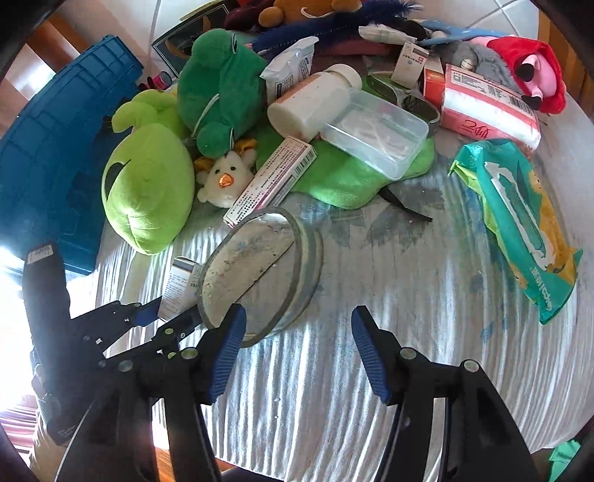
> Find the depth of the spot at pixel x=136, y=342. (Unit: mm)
213 millimetres.
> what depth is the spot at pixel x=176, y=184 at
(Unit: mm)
172 millimetres.
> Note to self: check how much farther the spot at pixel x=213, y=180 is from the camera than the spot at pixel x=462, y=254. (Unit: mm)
54 millimetres.
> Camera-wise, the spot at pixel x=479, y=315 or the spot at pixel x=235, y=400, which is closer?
The spot at pixel x=479, y=315.
